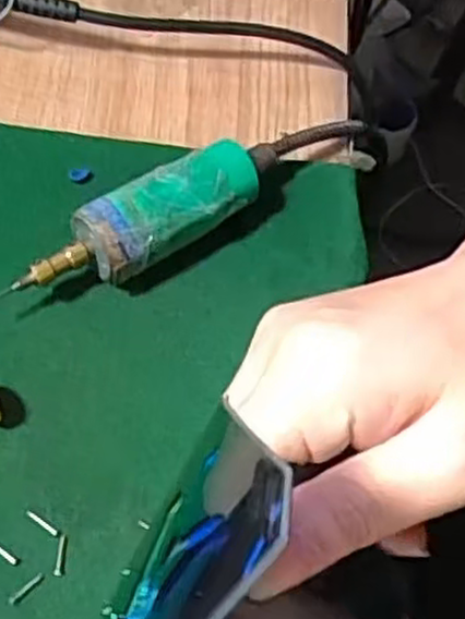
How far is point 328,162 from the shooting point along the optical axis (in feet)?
1.094

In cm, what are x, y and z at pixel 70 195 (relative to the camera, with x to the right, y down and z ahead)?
(-6.2, -4.3, 30.9)

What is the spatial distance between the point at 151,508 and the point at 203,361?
56 mm

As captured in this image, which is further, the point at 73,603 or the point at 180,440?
the point at 180,440

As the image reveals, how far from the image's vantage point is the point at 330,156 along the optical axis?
13.34 inches

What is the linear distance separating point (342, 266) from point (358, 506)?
139mm

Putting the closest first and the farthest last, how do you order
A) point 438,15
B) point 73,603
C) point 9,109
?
point 73,603 → point 9,109 → point 438,15

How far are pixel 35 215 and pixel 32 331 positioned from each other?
0.164 feet

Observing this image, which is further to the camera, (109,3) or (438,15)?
(438,15)

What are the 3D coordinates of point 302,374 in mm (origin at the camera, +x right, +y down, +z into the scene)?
(15, 15, 185)

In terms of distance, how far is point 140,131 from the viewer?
33.4cm

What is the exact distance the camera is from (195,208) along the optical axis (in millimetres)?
285

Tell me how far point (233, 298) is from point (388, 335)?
0.115 meters

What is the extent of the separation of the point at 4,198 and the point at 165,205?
6.9 cm

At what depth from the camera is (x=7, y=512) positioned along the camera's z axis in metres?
0.246

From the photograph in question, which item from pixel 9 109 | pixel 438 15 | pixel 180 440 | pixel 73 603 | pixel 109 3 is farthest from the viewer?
pixel 438 15

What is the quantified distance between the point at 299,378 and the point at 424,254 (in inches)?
43.06

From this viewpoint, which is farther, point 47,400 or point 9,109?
point 9,109

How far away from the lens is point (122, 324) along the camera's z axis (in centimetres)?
28.6

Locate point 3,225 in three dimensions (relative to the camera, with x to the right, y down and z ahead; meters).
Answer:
(-0.086, -0.032, 0.300)

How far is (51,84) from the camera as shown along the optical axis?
33.8cm

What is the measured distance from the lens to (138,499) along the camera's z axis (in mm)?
256

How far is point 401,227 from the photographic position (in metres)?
1.226
